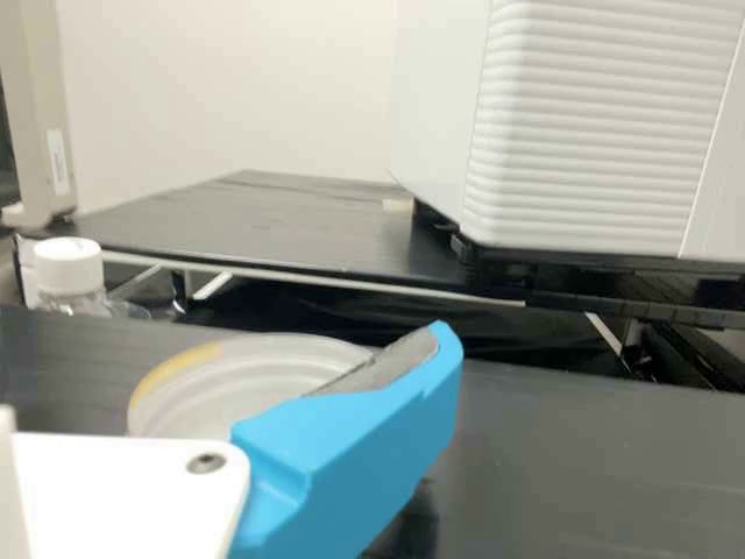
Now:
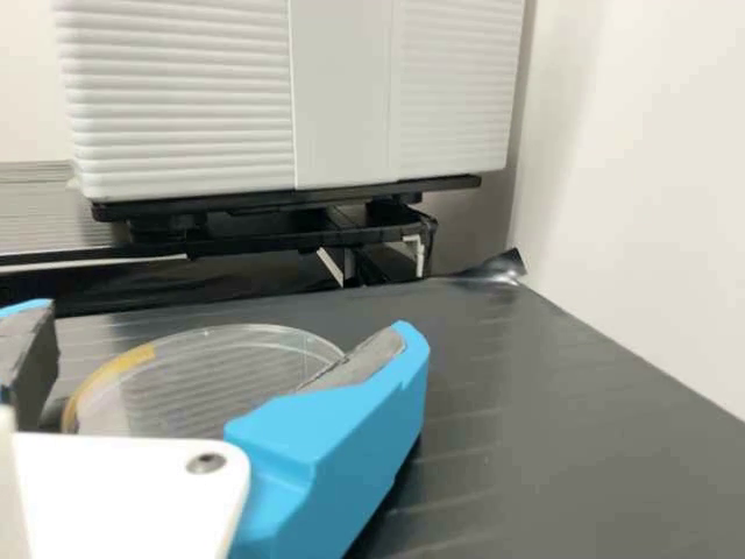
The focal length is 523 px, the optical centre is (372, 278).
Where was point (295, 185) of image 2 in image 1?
[678, 254]
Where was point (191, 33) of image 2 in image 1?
[623, 90]
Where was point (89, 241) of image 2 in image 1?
[434, 273]
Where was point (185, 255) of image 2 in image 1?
[524, 303]
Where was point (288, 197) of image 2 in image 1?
[654, 263]
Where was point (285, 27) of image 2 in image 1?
[722, 88]
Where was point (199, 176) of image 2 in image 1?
[584, 233]
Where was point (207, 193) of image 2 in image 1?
[586, 251]
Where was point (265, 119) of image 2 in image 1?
[670, 182]
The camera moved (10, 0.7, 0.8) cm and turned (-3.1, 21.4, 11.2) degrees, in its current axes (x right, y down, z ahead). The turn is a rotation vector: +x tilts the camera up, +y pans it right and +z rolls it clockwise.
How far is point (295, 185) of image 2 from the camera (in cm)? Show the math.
Same point in image 1: (678, 254)
Lens distortion: small
Without the rotation = (678, 254) rotated by (3.1, -21.4, -11.2) degrees = (445, 196)
Shift in x = 445 − 295 = 150 px
Pixels from centre = 445 − 372 = 73 px
Depth = (focal length × move right − pixels from centre × move ahead) / shift = (523 × 10 − 73 × 0.8) / 150 = (5230 − 58.4) / 150 = 5171.6 / 150 = 34.5 cm
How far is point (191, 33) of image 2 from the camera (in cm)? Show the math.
Same point in image 1: (623, 90)
Lens distortion: small
Without the rotation = (623, 90) rotated by (3.1, -21.4, -11.2) degrees = (375, 51)
Shift in x = 375 − 191 = 184 px
Pixels from centre = 375 − 372 = 3 px
Depth = (focal length × move right − pixels from centre × move ahead) / shift = (523 × 10 − 3 × 0.8) / 184 = (5230 − 2.4) / 184 = 5227.6 / 184 = 28.4 cm
